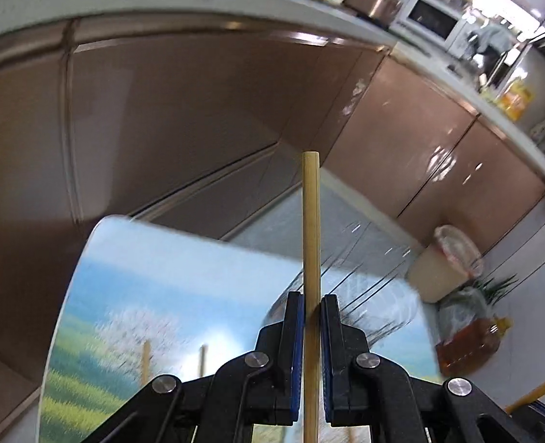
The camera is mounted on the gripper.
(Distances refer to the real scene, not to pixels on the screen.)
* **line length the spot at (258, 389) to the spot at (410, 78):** 123.0 cm
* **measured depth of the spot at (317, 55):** 61.0 cm
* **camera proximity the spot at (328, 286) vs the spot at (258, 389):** the spot at (258, 389)
